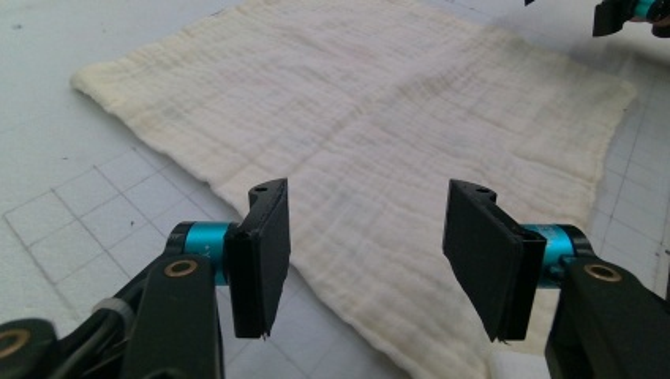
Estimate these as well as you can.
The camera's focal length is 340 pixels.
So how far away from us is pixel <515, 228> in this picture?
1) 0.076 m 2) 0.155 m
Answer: 1
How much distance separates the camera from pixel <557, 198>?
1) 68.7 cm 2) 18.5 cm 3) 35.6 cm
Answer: 2
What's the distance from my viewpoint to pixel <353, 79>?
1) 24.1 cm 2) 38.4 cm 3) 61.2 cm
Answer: 1
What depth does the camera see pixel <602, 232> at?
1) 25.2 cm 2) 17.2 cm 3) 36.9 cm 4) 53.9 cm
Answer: 2
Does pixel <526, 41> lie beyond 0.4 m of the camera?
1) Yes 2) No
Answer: 2
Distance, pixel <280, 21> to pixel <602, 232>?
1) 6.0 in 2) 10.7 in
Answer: 2
